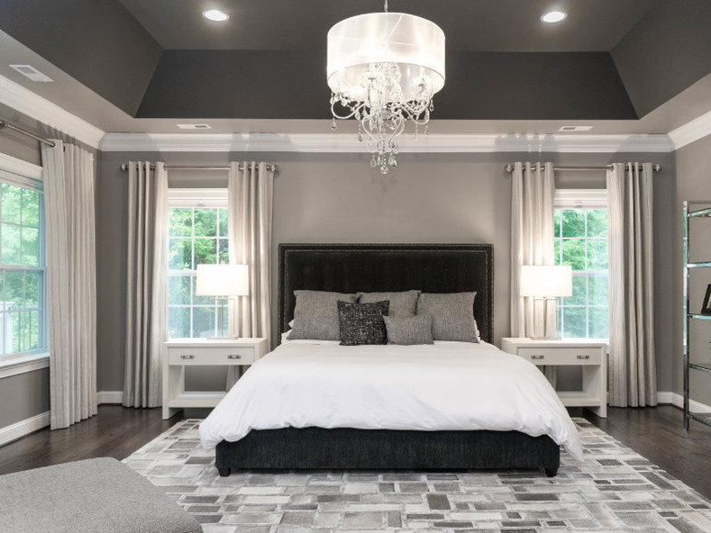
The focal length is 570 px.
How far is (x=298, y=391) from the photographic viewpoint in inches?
130

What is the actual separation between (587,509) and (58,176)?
4.36 meters

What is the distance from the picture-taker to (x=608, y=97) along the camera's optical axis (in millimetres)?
4744

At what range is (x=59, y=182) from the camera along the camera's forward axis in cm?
457

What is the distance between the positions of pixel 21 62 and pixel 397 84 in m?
2.47

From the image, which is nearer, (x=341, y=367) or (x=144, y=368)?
(x=341, y=367)

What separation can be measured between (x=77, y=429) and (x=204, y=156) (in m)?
2.67

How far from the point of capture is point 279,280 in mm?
5453

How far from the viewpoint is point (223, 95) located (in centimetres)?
484

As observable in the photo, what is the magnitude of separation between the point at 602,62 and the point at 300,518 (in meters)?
4.16

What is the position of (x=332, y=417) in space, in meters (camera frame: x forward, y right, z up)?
(3.27, -0.13, -0.86)

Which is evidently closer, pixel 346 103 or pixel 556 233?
pixel 346 103

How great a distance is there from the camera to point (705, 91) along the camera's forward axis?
13.4ft

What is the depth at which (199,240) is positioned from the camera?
18.7 feet

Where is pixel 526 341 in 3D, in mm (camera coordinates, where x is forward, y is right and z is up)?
(4996, 1514, -665)

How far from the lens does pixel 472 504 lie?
9.51 ft

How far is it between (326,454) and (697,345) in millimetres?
3600

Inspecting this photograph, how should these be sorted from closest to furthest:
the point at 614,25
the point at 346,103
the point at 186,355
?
the point at 346,103 < the point at 614,25 < the point at 186,355

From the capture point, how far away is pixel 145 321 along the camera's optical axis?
538 cm

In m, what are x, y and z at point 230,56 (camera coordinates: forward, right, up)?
(4.74, -1.03, 1.74)

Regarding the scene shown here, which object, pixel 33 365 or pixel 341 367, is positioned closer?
pixel 341 367

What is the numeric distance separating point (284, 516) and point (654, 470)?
2239 millimetres

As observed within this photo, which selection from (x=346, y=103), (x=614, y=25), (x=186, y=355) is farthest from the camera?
(x=186, y=355)
